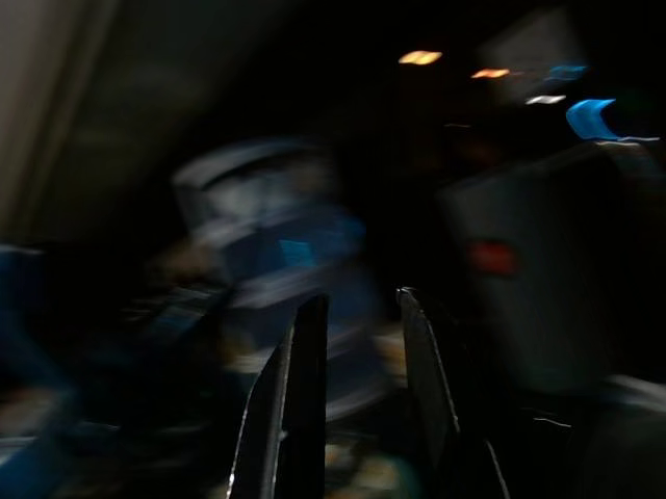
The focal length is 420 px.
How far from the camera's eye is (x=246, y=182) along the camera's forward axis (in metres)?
0.604

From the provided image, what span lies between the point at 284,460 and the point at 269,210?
0.540 metres

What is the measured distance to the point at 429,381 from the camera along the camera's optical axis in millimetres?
77

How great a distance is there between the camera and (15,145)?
78.9 cm

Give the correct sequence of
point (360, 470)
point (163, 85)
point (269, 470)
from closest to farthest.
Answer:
point (269, 470), point (360, 470), point (163, 85)

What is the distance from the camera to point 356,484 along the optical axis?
0.357 metres

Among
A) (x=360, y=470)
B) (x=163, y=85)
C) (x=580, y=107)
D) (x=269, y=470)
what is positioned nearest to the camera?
(x=269, y=470)

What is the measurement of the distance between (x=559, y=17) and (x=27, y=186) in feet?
3.211

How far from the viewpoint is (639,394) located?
40.3 cm

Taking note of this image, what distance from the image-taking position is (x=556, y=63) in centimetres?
47.7

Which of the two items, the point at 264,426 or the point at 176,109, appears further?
the point at 176,109

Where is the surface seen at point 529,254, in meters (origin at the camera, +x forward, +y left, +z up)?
(0.413, -0.197, -0.016)

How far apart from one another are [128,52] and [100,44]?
0.043m

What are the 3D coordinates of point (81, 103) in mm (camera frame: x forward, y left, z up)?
(656, 397, 213)

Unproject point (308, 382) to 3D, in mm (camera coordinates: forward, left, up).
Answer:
(73, 4, -26)

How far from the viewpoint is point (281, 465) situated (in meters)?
0.061

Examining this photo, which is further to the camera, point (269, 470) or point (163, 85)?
point (163, 85)

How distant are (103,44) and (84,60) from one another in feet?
0.172

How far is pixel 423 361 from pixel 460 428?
1.8cm

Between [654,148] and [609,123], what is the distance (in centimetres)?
6.5

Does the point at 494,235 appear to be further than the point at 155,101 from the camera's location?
No

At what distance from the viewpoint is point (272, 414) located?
6.7 cm

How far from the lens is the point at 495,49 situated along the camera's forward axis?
1.702ft
